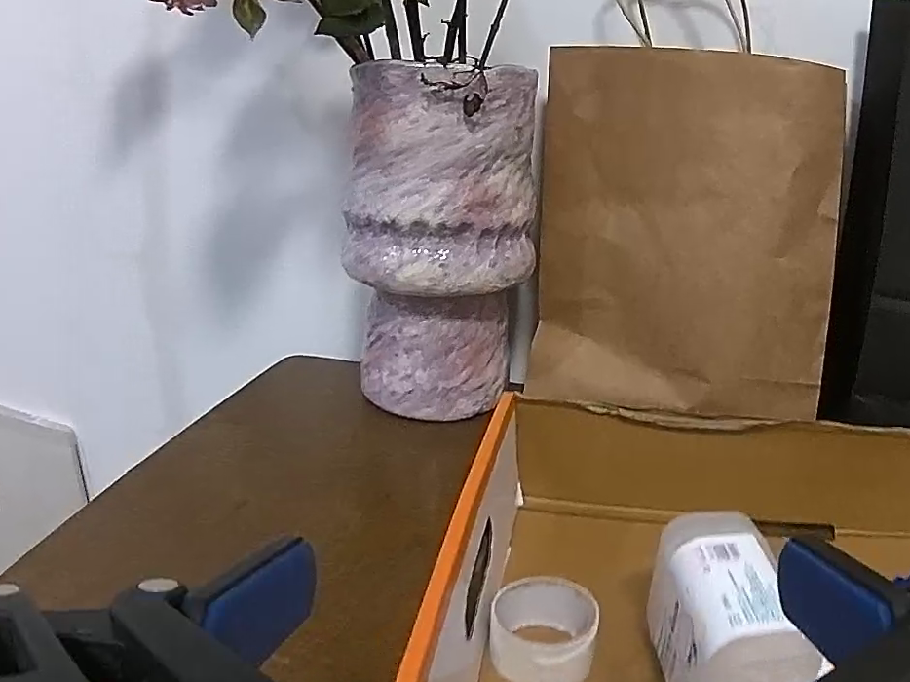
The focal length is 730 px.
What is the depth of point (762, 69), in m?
0.43
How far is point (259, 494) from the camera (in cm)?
39.2
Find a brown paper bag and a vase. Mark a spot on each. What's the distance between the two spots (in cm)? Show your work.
Brown paper bag: at (690, 170), depth ≈ 45.8 cm
Vase: at (441, 188), depth ≈ 42.9 cm
Offset in the image plane ≈ 15.8 cm
Depth offset = 45.8 - 42.9 = 2.9 cm
Straight-line distance = sqrt(offset in the image plane^2 + depth offset^2) = sqrt(15.8^2 + 2.9^2) = 16.1 cm
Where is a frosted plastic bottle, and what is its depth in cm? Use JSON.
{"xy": [728, 650], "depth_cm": 21.8}
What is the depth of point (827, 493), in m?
0.38
